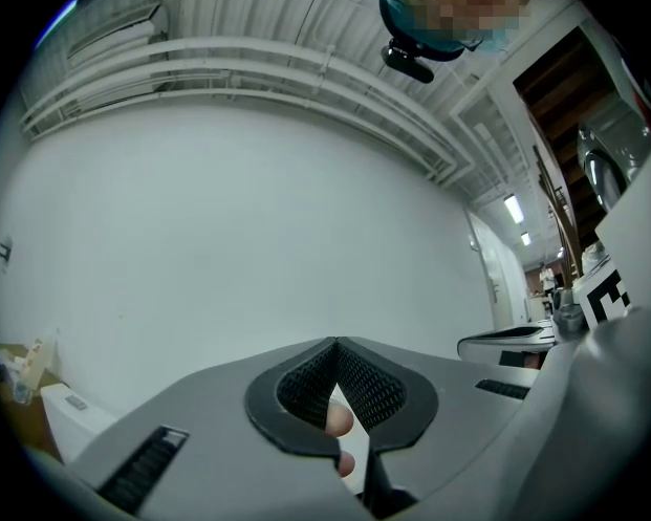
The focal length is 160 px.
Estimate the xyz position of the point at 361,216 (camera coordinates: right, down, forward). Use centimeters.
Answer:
(18.6, -23.2, 80.3)

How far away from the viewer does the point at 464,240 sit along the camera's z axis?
1261 mm

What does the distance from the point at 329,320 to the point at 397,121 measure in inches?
57.87

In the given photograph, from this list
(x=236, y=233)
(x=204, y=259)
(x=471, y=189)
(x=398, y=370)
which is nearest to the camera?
(x=398, y=370)

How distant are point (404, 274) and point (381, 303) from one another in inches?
9.19

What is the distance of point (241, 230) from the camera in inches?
22.14

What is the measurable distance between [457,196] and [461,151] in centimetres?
79.5

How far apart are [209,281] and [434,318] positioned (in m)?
1.076

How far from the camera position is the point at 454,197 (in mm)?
1566

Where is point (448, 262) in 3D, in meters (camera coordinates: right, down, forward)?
(0.897, 0.016, 0.987)

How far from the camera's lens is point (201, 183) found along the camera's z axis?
1.836 feet

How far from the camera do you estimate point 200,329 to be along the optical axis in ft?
1.336

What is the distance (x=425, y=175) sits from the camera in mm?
1380

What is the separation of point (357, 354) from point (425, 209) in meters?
1.370

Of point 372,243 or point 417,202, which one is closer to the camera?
point 372,243

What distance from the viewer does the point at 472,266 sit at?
1156 mm

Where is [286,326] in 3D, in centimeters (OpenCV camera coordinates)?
(-13.1, 22.2, 50.4)

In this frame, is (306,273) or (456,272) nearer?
(306,273)

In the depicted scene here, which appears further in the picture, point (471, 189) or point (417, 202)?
point (471, 189)

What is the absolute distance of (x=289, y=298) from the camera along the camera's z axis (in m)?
0.541

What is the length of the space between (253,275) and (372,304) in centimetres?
48.7

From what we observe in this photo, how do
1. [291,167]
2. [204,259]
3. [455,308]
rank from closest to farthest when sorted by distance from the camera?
[204,259], [291,167], [455,308]

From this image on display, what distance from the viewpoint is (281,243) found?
60.0cm
